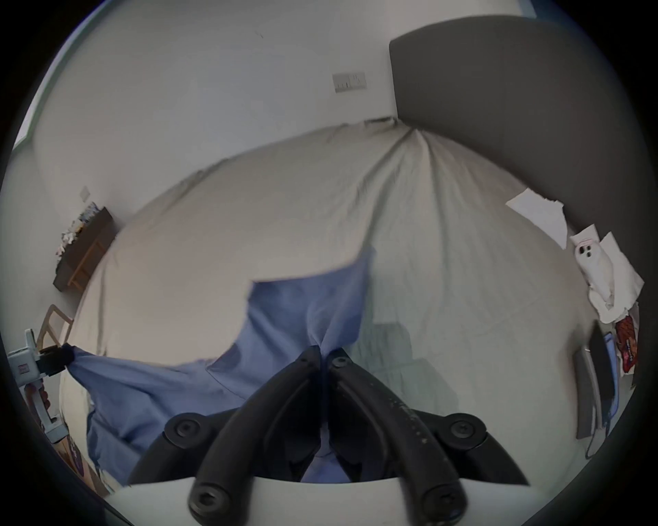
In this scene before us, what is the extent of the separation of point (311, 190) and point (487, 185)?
42.5 centimetres

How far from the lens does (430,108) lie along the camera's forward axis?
0.567m

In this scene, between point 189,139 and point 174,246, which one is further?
point 189,139

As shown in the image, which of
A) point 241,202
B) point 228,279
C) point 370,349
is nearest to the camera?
point 370,349

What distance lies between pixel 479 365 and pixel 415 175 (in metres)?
0.400

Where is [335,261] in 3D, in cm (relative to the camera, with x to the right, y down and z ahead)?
(0.9, -0.3, 27.5)

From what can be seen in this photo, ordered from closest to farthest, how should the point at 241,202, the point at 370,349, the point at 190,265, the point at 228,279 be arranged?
the point at 370,349, the point at 228,279, the point at 190,265, the point at 241,202

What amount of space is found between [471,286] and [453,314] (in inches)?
1.93

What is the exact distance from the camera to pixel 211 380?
0.180 m

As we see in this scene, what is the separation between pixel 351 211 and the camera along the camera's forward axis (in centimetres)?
34.2

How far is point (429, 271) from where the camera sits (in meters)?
0.233

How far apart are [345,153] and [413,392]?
2.077 feet

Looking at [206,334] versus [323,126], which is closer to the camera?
[206,334]

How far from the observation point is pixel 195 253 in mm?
368

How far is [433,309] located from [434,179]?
318mm

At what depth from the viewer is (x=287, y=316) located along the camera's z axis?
0.217 metres

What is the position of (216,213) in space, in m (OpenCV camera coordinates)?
(-0.311, -0.139, 0.470)

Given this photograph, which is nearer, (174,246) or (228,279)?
(228,279)

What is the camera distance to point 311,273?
0.887 ft

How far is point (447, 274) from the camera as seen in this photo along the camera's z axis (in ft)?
0.731

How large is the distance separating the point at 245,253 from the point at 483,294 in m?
0.372

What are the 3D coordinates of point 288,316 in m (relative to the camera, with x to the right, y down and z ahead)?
(-0.048, 0.062, 0.217)

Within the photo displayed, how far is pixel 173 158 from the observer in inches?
32.46
